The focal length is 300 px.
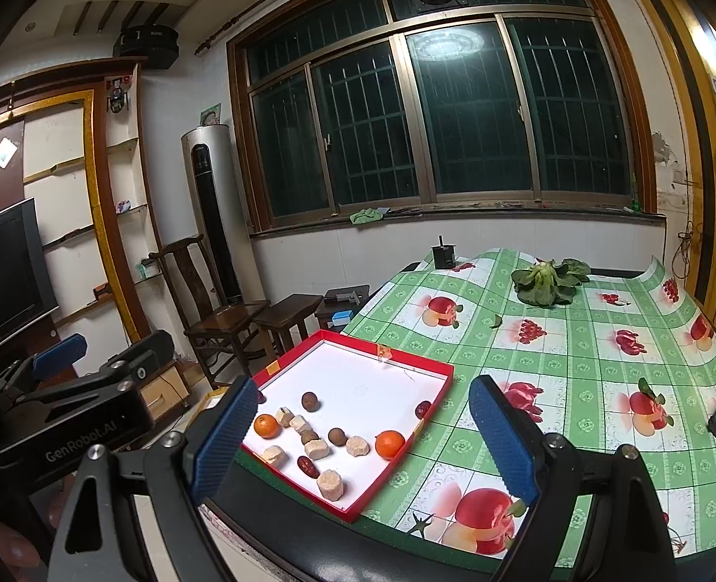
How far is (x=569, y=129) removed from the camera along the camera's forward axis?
1.119 meters

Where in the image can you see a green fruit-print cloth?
[581,368]

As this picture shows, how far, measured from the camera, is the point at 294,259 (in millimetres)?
2053

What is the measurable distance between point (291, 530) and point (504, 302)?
22.88 inches

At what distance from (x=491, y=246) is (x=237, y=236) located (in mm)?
1566

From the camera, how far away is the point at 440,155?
1.508 metres

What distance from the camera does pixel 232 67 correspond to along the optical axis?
1651 mm

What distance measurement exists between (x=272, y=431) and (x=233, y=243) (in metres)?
1.738

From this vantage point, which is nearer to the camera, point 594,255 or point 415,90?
point 594,255

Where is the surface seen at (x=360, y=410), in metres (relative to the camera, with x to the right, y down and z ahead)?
(0.003, 0.159, 0.370)

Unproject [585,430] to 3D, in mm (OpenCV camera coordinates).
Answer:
(273, 164, 246)

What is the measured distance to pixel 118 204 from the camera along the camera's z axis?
52.57 inches

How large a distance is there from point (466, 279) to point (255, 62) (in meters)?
2.338

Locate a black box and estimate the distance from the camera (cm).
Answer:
[443, 256], 73.6 cm

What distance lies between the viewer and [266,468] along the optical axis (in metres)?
0.293

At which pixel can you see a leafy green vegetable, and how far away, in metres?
(548, 282), 0.548 metres

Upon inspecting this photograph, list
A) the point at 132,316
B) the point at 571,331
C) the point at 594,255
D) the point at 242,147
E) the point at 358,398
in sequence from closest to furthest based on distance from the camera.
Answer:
1. the point at 358,398
2. the point at 571,331
3. the point at 594,255
4. the point at 132,316
5. the point at 242,147

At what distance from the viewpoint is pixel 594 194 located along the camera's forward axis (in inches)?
43.17

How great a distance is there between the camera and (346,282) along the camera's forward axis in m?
1.905

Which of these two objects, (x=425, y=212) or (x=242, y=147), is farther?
(x=242, y=147)

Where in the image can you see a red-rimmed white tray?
(442, 385)
